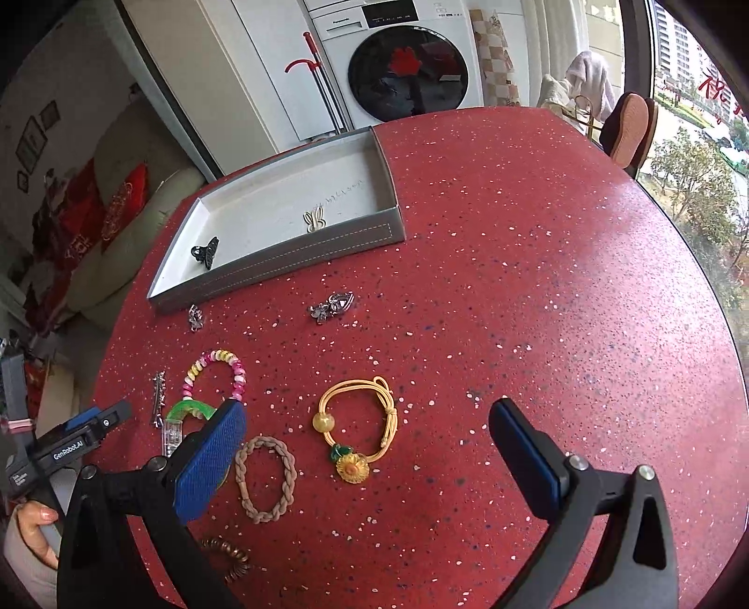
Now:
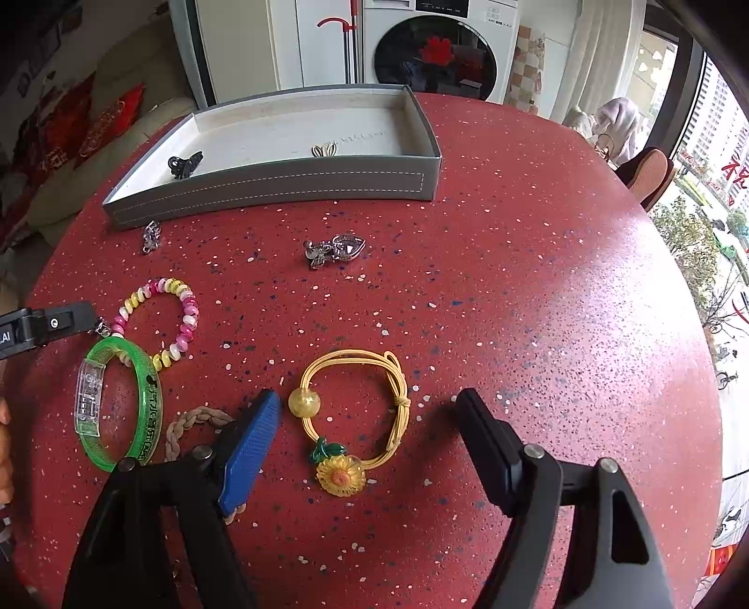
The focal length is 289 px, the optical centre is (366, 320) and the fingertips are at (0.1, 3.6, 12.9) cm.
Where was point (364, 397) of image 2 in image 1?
[365, 411]
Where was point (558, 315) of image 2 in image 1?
[523, 314]
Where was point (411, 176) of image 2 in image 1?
[380, 228]
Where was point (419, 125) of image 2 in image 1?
[385, 169]
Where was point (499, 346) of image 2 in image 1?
[467, 355]
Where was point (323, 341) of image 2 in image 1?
[333, 377]
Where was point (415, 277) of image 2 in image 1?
[395, 313]
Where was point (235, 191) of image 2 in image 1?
[252, 272]
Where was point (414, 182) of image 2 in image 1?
[384, 232]
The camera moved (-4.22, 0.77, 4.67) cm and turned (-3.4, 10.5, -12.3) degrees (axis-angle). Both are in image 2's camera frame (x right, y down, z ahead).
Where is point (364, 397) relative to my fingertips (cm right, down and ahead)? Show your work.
Match in image 1: (365, 411)
Lens distortion: small
Without the rotation = (365, 411) rotated by (3.4, -10.5, 12.3) degrees = (294, 386)
Shift in x = 294 - 364 = -70 px
Pixels from centre = 294 - 366 = -72 px
Depth = (focal length × move right - pixels from centre × move ahead) / shift = (289 × (-4.22) - (-72) × 4.67) / (-70) = (-1219.58 - (-336.24)) / (-70) = -883.34 / (-70) = 12.6 cm
Right of the camera = (x - centre x) × depth / focal length = (364 - 366) × 12.6 / 289 = -0.1 cm
Down from the camera = (y - centre y) × depth / focal length = (397 - 320) × 12.6 / 289 = 3.4 cm
From the fingertips = (right, down, depth) - fingertips = (-0.1, 3.4, 12.6) - (0.1, 3.6, 12.9) = (-0.2, -0.2, -0.3) cm
Between the fingers? yes
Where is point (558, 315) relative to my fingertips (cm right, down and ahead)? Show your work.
Match in image 1: (523, 314)
Lens distortion: too large to triangulate
Estimated depth ≈ 14.5 cm
Right of the camera ≈ 11.5 cm
Down from the camera ≈ -0.3 cm
From the fingertips = (right, down, depth) - fingertips = (11.5, -0.3, 14.5) - (0.1, 3.6, 12.9) = (11.4, -3.9, 1.6) cm
Between the fingers? no
